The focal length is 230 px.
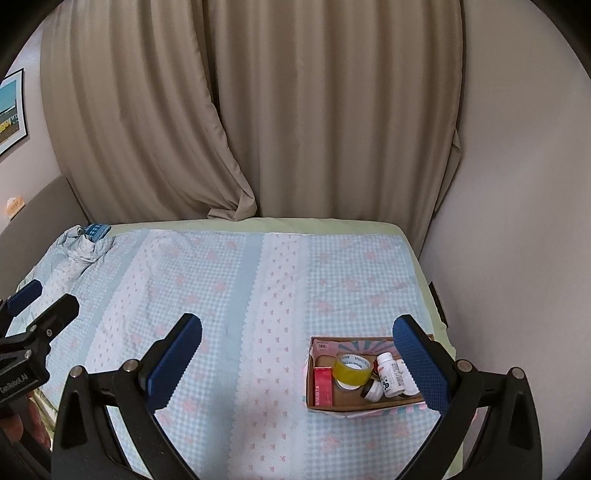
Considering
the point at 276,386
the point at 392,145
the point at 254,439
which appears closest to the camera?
the point at 254,439

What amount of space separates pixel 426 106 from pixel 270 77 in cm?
59.4

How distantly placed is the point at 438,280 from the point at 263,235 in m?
0.781

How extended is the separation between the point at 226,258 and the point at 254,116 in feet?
1.854

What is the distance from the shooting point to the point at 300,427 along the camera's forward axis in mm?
408

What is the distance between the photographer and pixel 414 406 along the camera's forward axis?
410 millimetres

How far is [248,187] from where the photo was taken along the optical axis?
2.912 feet

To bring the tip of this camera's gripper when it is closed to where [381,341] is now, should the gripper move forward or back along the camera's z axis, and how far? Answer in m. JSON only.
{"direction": "forward", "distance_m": 0.353}

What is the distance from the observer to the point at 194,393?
0.462m

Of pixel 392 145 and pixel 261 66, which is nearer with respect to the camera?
pixel 261 66

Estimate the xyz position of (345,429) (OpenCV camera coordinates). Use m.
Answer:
(0.113, 0.419, 0.393)

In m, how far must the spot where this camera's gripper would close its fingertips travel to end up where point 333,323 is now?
0.528

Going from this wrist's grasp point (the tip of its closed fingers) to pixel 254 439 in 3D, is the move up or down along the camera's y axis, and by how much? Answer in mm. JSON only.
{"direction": "down", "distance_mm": 408}

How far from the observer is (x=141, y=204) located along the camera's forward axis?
3.190 ft

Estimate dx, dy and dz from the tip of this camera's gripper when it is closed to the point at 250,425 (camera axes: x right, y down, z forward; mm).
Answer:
(-111, 383, 284)

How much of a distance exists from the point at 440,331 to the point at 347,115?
837 millimetres

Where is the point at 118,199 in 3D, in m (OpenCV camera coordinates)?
(-1.008, -0.283, 0.970)

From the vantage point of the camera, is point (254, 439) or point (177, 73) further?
point (177, 73)

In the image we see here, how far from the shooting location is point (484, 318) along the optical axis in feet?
1.741

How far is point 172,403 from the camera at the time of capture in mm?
430

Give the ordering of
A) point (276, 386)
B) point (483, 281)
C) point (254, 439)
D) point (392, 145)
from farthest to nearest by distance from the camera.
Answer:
point (392, 145)
point (483, 281)
point (276, 386)
point (254, 439)

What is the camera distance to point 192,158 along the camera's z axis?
81.1 cm

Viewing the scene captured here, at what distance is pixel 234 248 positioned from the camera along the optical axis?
0.838 m

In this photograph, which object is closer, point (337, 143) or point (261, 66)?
point (261, 66)

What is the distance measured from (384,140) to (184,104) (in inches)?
31.22

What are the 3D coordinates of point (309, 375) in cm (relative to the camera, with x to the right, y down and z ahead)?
(2.7, 26.8, 42.9)

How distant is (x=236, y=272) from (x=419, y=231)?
82.1 cm
